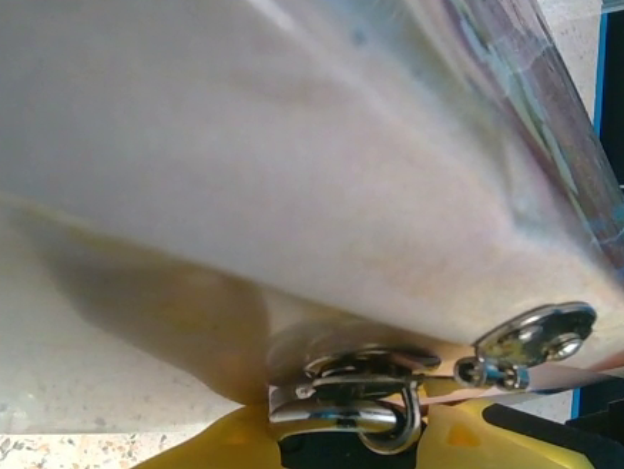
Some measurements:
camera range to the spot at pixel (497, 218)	6 cm
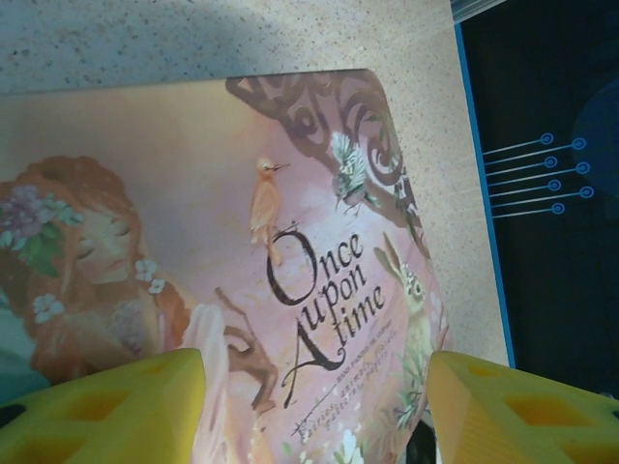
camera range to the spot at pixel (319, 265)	15 cm
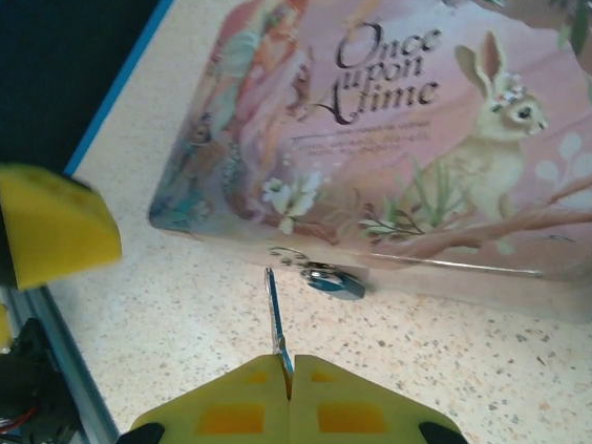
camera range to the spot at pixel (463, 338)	21 cm
